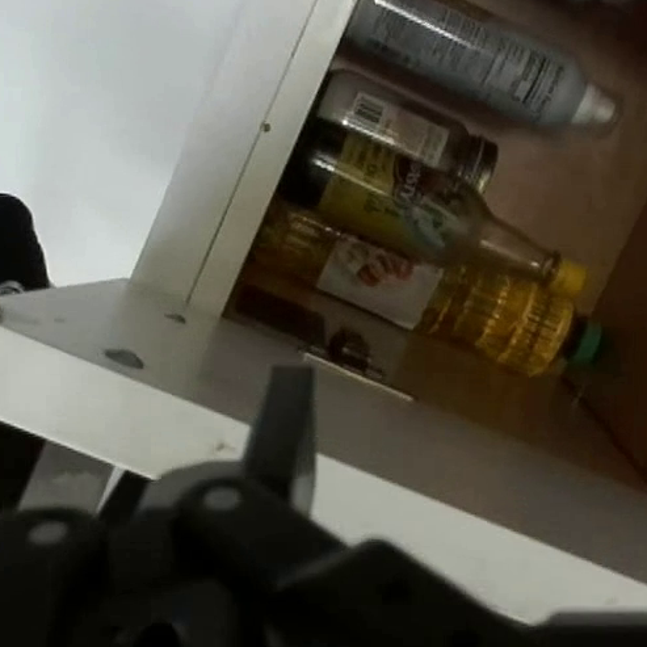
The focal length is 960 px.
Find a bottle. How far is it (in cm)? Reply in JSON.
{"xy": [414, 25], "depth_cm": 61.6}
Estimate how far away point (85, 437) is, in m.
0.204
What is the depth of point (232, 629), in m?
0.116
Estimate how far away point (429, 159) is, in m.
0.687
